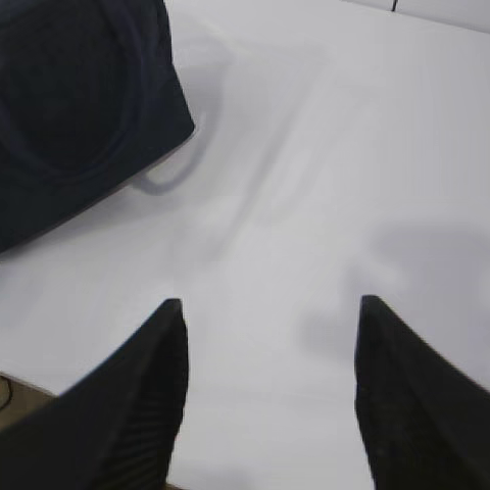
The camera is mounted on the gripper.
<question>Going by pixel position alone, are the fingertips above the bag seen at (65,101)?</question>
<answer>No.</answer>
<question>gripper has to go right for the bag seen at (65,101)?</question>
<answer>No.</answer>
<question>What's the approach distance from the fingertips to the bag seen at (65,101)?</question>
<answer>277 millimeters.</answer>
